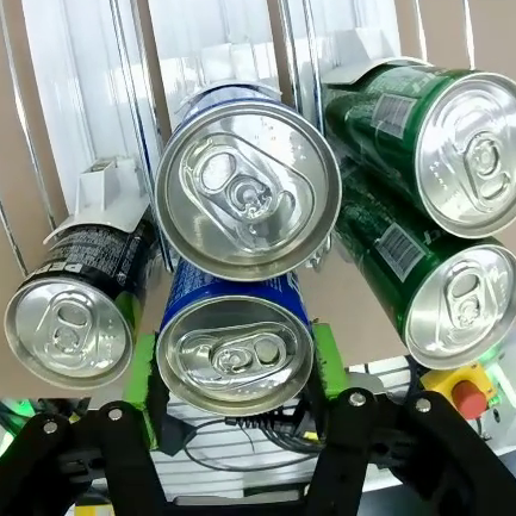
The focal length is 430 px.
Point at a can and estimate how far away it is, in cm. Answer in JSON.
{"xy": [235, 342], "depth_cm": 13.0}
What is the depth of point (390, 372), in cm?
50.2
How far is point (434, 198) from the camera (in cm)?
11.4
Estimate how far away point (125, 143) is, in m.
0.245
